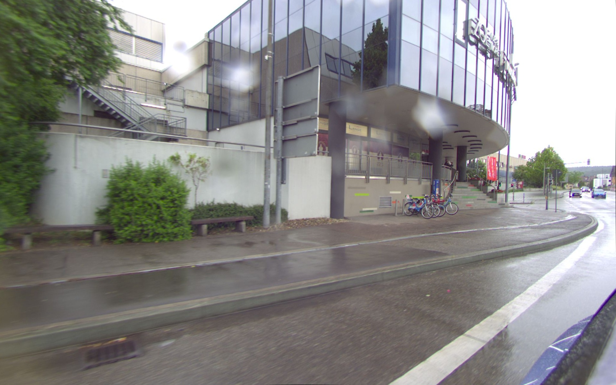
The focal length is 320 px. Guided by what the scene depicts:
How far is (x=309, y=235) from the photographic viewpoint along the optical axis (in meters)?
9.61

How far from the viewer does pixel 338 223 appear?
40.1ft

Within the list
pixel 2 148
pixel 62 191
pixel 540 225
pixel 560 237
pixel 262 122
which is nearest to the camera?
pixel 2 148

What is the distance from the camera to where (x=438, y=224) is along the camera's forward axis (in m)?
13.0

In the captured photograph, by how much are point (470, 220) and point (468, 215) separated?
2.22 meters

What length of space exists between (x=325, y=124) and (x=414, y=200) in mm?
5825

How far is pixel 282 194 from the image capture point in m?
12.4

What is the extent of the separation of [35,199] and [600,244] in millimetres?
15439

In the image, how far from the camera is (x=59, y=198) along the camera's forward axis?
826 cm

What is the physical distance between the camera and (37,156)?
25.9ft

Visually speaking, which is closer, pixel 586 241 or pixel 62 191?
pixel 62 191

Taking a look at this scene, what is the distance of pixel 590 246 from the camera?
8.77m

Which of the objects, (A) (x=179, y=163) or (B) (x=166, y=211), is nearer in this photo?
(B) (x=166, y=211)

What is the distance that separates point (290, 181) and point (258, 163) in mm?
1410

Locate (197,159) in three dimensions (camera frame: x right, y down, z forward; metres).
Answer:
(-3.27, -0.87, 9.75)

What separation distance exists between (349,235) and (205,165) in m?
5.19

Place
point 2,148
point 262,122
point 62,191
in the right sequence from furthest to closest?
point 262,122, point 62,191, point 2,148

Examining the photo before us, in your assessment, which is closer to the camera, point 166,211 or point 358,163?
point 166,211

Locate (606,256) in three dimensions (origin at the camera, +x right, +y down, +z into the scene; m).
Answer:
(7.16, 1.54, 7.54)

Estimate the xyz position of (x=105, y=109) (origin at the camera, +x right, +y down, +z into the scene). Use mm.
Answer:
(-11655, -4459, 18714)

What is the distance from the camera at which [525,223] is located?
1442cm

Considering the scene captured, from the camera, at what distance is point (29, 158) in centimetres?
752

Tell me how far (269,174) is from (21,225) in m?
7.38
